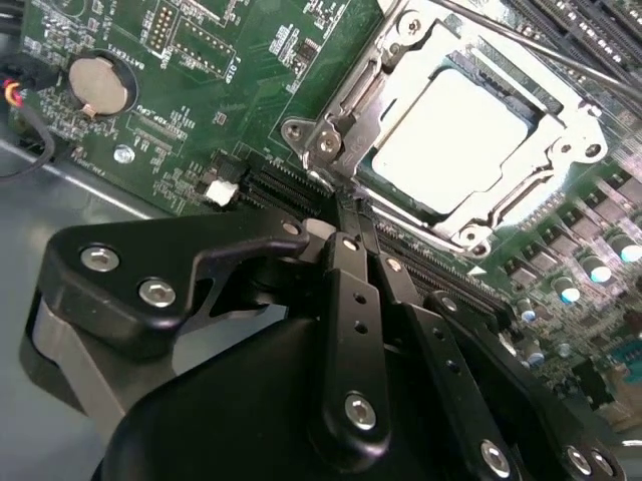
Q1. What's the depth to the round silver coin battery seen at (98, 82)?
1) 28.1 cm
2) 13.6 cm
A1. 2

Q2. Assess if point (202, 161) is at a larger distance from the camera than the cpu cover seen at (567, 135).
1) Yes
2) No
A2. 1

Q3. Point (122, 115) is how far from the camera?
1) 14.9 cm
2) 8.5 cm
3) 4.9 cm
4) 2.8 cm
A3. 1

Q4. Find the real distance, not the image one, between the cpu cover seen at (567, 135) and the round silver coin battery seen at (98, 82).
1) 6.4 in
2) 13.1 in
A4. 1

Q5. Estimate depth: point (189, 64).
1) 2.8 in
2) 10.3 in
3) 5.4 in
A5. 3

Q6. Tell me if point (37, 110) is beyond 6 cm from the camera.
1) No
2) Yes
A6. 2

